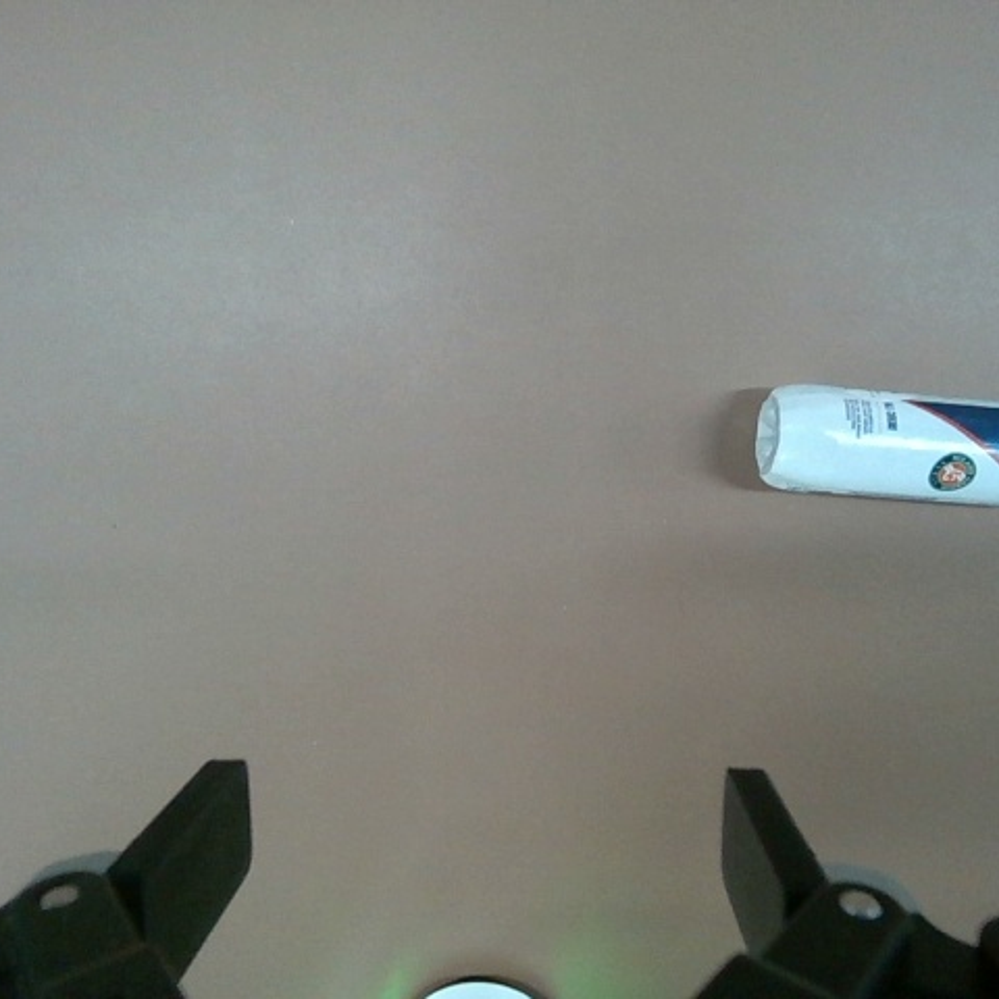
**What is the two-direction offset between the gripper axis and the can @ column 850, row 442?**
0.218 meters right and 0.073 meters up

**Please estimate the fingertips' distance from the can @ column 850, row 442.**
0.447 meters

